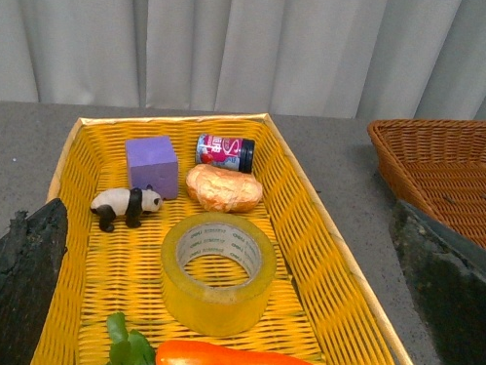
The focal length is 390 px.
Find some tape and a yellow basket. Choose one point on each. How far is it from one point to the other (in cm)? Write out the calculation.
Tape: pixel (221, 311), depth ≈ 33.0 cm
Yellow basket: pixel (324, 318), depth ≈ 35.4 cm
Offset in the image plane ≈ 9.8 cm
Depth offset = 35.4 - 33.0 = 2.4 cm
Straight-line distance = √(offset in the image plane² + depth offset²) = √(9.8² + 2.4²) = 10.1 cm
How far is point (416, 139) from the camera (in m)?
0.589
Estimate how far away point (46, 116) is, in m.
0.671
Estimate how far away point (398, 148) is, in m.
0.588
